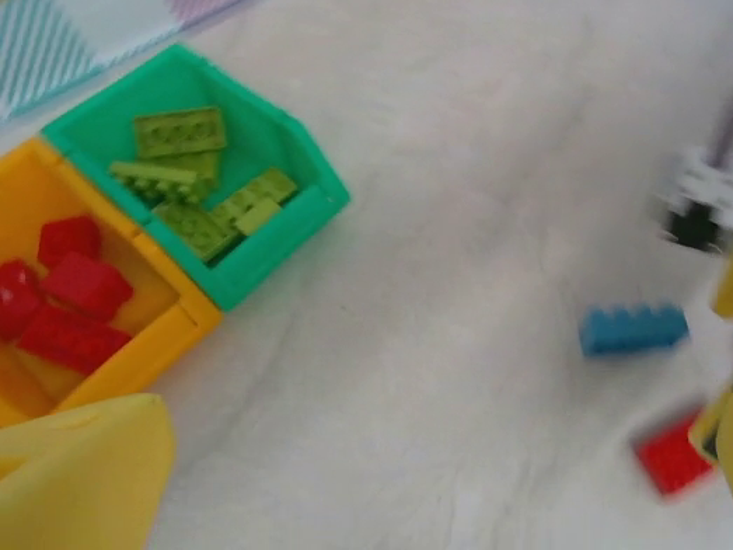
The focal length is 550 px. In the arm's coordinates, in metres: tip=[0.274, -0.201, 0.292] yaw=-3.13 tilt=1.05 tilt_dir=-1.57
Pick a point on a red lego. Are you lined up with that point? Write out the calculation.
Red lego: pixel (73, 235)
Where the gripper would land if lowered vertically: (439, 537)
Offset right in the picture ~ -0.263 m
Offset up in the picture ~ 0.189 m
Picture right, in the arm's axes = (cos(yaw), sin(yaw)) = (cos(-3.13), sin(-3.13)) = (-1.000, -0.012)
Picture up, in the arm's axes = (-sin(yaw), cos(yaw)) = (0.012, -1.000)
Move = offset right * picture right + offset up * picture up = -0.263 * (-1.000, -0.012) + 0.189 * (0.012, -1.000) = (0.265, -0.186) m
Goal = tip + move = (0.274, -0.201) + (0.265, -0.186) = (0.539, -0.387) m
Distance to move = sqrt(0.265**2 + (-0.186)**2) = 0.324 m
Lined up (within 0.02 m)? 0.324 >= 0.02, so no
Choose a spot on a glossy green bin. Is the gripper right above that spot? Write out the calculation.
Glossy green bin: pixel (94, 135)
Where the gripper would land if lowered vertically: (439, 537)
Offset right in the picture ~ -0.251 m
Offset up in the picture ~ 0.253 m
Picture right, in the arm's axes = (cos(yaw), sin(yaw)) = (cos(-3.13), sin(-3.13)) = (-1.000, -0.012)
Picture up, in the arm's axes = (-sin(yaw), cos(yaw)) = (0.012, -1.000)
Move = offset right * picture right + offset up * picture up = -0.251 * (-1.000, -0.012) + 0.253 * (0.012, -1.000) = (0.254, -0.250) m
Goal = tip + move = (0.274, -0.201) + (0.254, -0.250) = (0.528, -0.451) m
Distance to move = sqrt(0.254**2 + (-0.250)**2) = 0.356 m
Lined up (within 0.02 m)? 0.356 >= 0.02, so no
